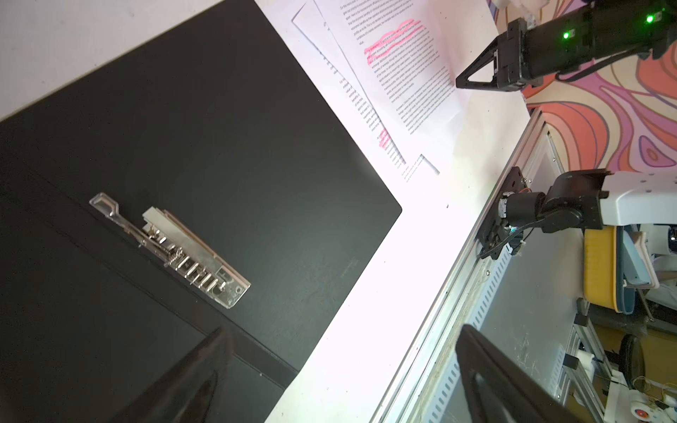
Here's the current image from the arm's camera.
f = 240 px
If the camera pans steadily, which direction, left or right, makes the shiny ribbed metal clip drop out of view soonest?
right

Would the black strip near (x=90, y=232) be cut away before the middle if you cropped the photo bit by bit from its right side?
no

